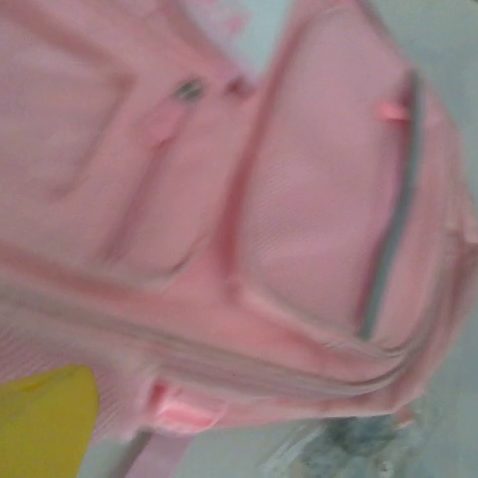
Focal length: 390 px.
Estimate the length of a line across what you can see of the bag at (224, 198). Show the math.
True span ≈ 20.0 cm
Endpoints: (224, 53), (224, 426)
Span in pixels = 426 − 53 = 373 px
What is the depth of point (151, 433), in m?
0.219
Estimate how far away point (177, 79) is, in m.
0.191
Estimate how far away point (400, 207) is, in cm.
26.1
